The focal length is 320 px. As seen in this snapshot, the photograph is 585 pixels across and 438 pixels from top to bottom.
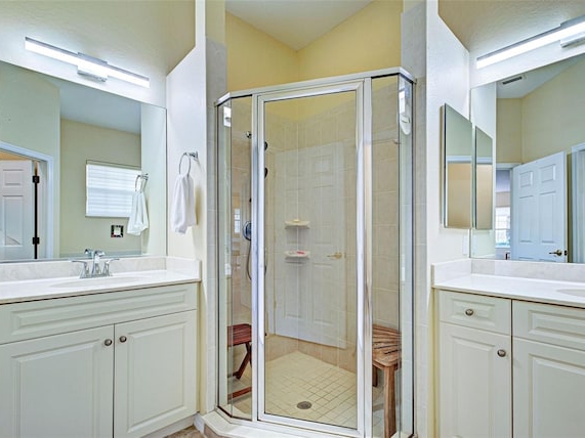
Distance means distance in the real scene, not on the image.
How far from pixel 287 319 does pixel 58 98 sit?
6.69ft

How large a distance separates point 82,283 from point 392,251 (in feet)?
5.74

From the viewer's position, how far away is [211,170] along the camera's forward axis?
78.9 inches

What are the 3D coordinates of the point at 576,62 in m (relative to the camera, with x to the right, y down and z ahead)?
(1.60, -0.88, 1.79)

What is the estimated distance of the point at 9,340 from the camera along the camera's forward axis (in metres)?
1.39

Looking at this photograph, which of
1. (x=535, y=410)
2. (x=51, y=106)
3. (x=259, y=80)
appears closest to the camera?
(x=535, y=410)

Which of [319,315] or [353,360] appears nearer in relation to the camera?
[353,360]

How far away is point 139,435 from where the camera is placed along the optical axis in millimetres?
1739

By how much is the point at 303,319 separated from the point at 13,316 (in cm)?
159

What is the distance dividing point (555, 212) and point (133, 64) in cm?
290

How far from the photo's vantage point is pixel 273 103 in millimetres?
1928

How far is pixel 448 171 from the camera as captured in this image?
182 centimetres

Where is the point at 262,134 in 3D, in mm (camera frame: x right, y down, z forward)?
(-179, -512, 1960)

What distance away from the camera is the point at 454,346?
1.62 meters

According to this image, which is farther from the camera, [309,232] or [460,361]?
[309,232]

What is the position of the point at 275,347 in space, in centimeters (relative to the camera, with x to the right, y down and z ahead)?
(-11, 82, 207)

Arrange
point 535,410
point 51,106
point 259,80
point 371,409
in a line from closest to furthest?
1. point 535,410
2. point 371,409
3. point 51,106
4. point 259,80

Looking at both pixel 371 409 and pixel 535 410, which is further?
pixel 371 409

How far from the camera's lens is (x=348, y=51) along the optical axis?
293 cm

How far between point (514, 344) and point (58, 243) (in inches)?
101

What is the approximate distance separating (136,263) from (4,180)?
867 mm

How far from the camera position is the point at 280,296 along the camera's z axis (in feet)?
7.02

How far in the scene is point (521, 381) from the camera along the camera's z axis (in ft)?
4.64
